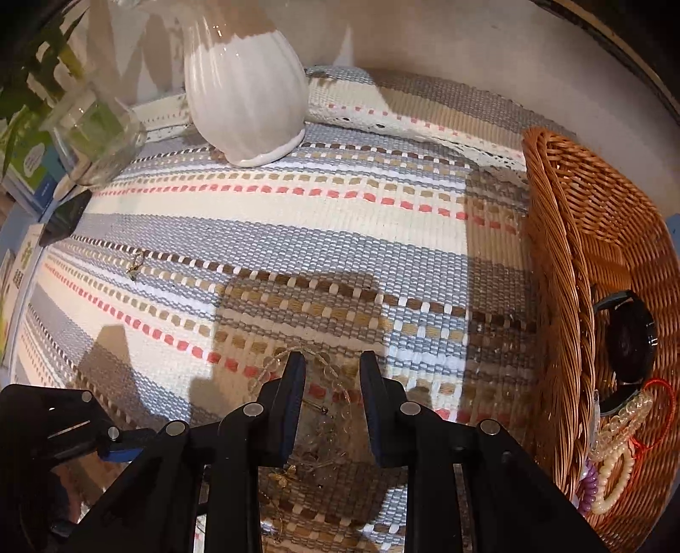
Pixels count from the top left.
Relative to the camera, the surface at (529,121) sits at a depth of 16.3cm.
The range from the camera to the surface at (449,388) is 11.9cm.
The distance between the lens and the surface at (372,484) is 10.4cm.
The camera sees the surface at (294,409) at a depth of 8.4cm.
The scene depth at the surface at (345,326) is 13.8cm.
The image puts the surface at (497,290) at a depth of 13.6cm.
